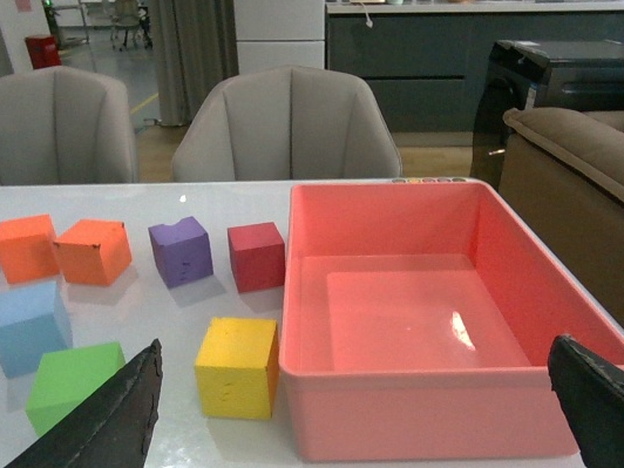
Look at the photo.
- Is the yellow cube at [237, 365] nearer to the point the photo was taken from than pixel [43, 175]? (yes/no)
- yes
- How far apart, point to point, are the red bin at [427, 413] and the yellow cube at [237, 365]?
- 5.8 in
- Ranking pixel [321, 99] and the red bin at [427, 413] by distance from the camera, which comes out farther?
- pixel [321, 99]
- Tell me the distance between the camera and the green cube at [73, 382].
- 13.8 in
